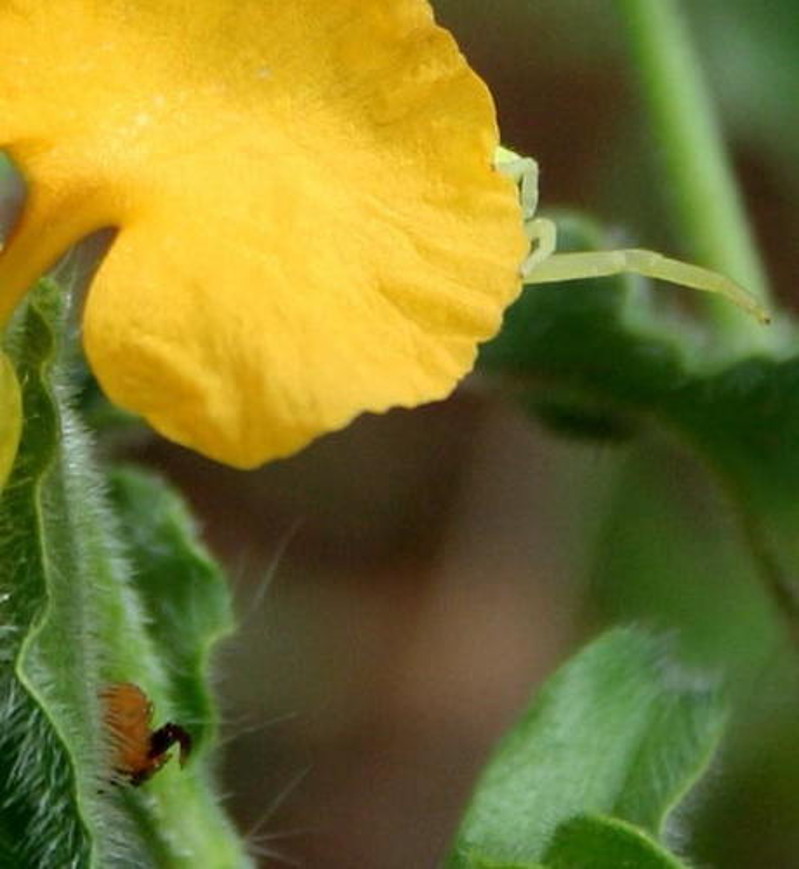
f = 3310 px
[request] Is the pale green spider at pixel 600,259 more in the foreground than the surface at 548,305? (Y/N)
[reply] Y
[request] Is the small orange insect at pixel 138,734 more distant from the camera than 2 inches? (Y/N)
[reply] Y
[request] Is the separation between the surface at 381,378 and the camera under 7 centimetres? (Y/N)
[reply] N
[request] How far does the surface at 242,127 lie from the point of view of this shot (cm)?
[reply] Maybe 10.3 centimetres.
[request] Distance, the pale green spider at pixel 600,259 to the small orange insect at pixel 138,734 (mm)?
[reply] Around 21 millimetres, point to point.
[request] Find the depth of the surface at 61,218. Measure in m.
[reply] Its depth is about 0.103 metres.
